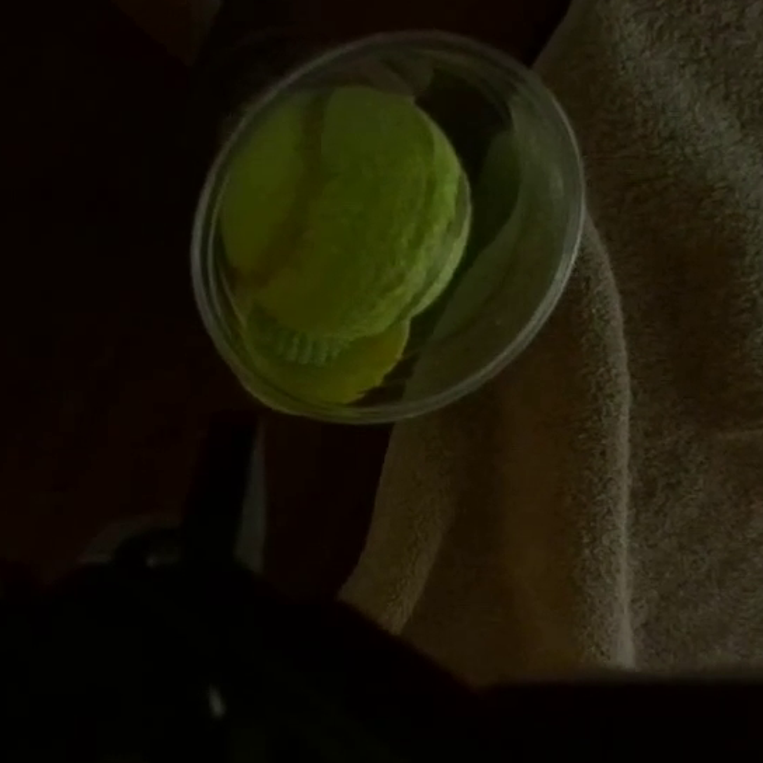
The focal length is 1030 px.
The width of the yellow-green tennis ball at (347,184) is 6 cm.
Measured from the camera, the yellow-green tennis ball at (347,184) is 23 cm away.
